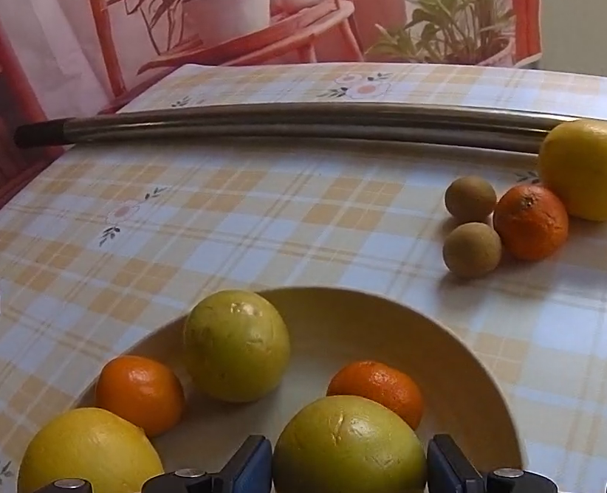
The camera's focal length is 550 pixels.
<question>i need the depth for pixel column 412, row 360</question>
<answer>21.7 centimeters, roughly.</answer>
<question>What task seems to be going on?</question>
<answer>Picking up or placing fruit.</answer>
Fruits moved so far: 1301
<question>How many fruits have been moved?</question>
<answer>So far, 1301 fruits have been moved.</answer>
<question>distance camera the lemon at column 90, row 456</question>
<answer>Roughly 17.7 centimeters from the viewpoint.</answer>
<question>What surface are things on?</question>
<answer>They are on a table covered with a checked, floral-patterned cloth.</answer>
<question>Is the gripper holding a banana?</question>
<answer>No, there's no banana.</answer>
